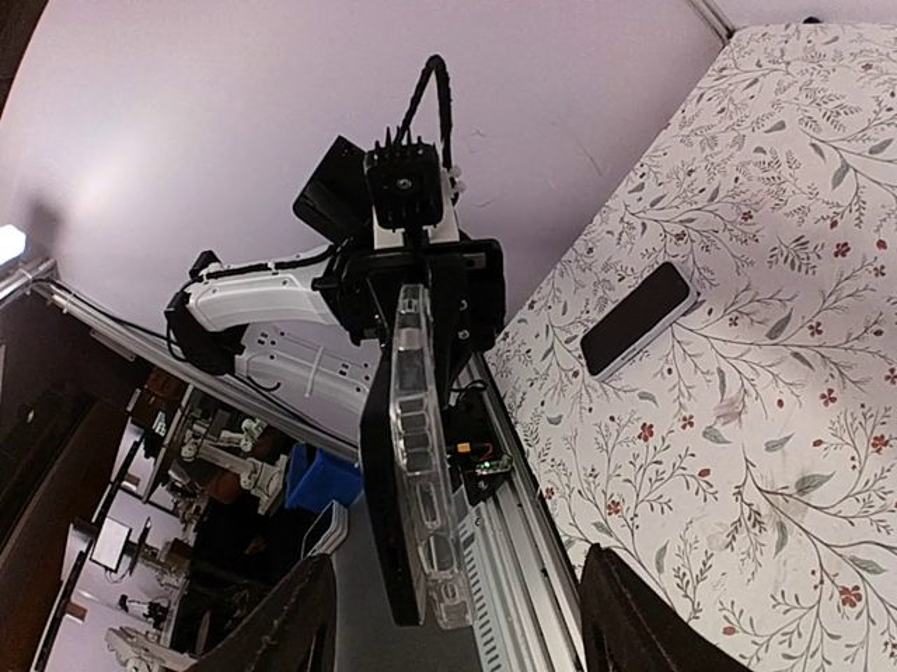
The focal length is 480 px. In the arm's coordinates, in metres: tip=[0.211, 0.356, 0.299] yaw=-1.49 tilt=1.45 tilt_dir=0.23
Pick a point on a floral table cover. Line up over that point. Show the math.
Floral table cover: pixel (726, 462)
Going straight down, the gripper lands at: (812, 639)
Gap right in the picture ≈ -0.008 m
Gap up in the picture ≈ 0.160 m
Picture right, in the arm's axes = (cos(yaw), sin(yaw)) = (cos(-1.49), sin(-1.49)) = (0.081, -0.997)
Picture up, in the arm's axes = (-sin(yaw), cos(yaw)) = (0.997, 0.081)
Move = gap right × picture right + gap up × picture up = -0.008 × (0.081, -0.997) + 0.160 × (0.997, 0.081) = (0.159, 0.021) m
Target = tip + move = (0.211, 0.356) + (0.159, 0.021) = (0.370, 0.377) m
Distance to move = √(0.159² + 0.021²) = 0.160 m
Lined up already (within 0.02 m)? 0.160 ≥ 0.02, so no
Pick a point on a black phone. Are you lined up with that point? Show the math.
Black phone: pixel (665, 294)
Going straight down, the gripper lands at: (812, 639)
Gap right in the picture ≈ 0.024 m (measured parallel to the ground, though from here the point appears left of the landing spot)
Gap up in the picture ≈ 0.356 m
Picture right, in the arm's axes = (cos(yaw), sin(yaw)) = (cos(-1.49), sin(-1.49)) = (0.081, -0.997)
Picture up, in the arm's axes = (-sin(yaw), cos(yaw)) = (0.997, 0.081)
Move = gap right × picture right + gap up × picture up = 0.024 × (0.081, -0.997) + 0.356 × (0.997, 0.081) = (0.357, 0.005) m
Target = tip + move = (0.211, 0.356) + (0.357, 0.005) = (0.568, 0.361) m
Distance to move = √(0.357² + 0.005²) = 0.357 m
Lined up (within 0.02 m)? 0.357 ≥ 0.02, so no
